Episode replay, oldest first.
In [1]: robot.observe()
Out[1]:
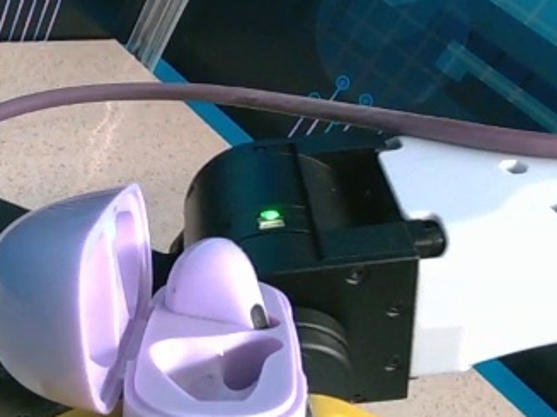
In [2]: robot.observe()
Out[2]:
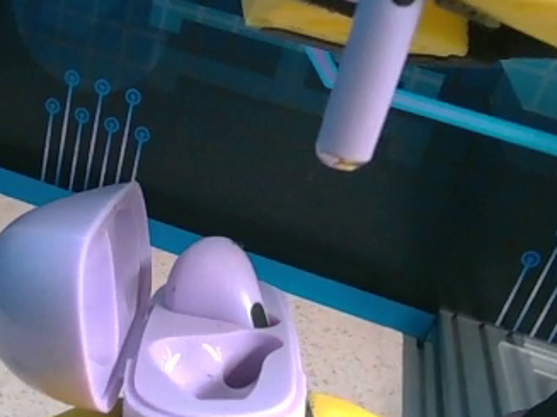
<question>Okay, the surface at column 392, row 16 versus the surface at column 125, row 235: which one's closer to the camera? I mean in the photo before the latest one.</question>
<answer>the surface at column 125, row 235</answer>
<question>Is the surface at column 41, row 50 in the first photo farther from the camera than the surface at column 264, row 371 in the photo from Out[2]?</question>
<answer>yes</answer>
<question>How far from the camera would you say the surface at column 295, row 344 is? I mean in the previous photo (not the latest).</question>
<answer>81 mm</answer>
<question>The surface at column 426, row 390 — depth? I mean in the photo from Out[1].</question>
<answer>654 mm</answer>
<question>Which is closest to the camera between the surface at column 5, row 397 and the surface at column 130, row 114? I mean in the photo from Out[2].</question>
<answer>the surface at column 5, row 397</answer>
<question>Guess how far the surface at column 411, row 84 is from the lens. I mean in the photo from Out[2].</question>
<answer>652 mm</answer>
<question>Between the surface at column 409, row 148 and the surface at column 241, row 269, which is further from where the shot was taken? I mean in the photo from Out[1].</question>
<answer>the surface at column 409, row 148</answer>
